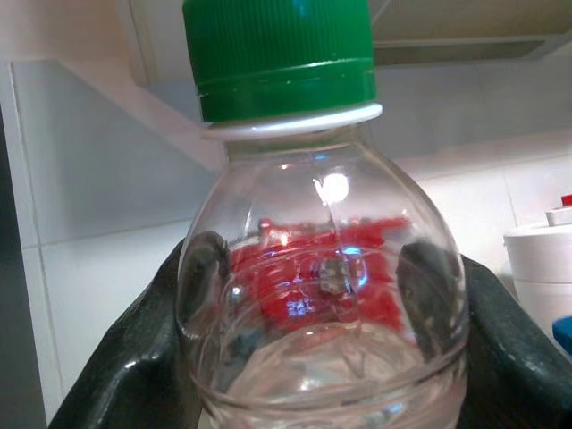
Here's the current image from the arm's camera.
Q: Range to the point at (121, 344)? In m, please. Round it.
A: Roughly 0.06m from the viewpoint.
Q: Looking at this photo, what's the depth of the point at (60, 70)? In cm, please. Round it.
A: Roughly 54cm.
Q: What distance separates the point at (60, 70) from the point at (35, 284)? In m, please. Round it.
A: The distance is about 0.32m.
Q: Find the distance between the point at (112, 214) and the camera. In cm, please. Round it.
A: It's about 54cm away.
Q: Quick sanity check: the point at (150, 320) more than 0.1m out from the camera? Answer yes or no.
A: No.
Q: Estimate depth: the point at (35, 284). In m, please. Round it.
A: 0.50m or so.
